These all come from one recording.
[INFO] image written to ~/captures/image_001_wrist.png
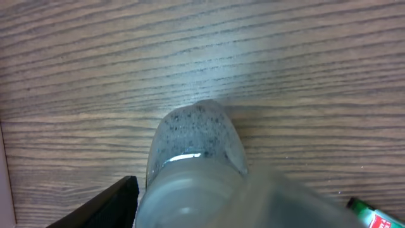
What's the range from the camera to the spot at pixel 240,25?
17.9 cm.

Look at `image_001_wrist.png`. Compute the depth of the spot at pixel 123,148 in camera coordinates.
19.6 cm.

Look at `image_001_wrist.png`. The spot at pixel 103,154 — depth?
19.9 cm.

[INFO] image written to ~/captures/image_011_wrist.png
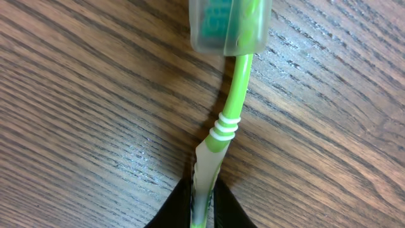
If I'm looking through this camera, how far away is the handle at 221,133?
8.2 cm.

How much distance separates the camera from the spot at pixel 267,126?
8.6 cm.

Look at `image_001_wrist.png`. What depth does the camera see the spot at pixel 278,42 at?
17.7 cm.

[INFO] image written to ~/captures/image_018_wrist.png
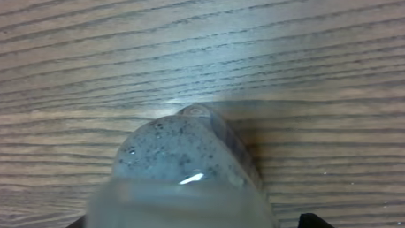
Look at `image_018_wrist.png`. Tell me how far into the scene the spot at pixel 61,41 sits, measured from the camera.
19.0 cm.

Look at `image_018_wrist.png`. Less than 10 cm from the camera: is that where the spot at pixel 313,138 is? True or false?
False.

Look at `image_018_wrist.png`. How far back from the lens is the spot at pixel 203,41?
18.2 cm.

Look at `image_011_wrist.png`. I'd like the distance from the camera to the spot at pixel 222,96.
8.2 cm.

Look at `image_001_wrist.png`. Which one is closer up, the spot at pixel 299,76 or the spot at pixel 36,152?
The spot at pixel 299,76.

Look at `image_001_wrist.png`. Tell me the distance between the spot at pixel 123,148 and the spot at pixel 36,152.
9.3 cm.

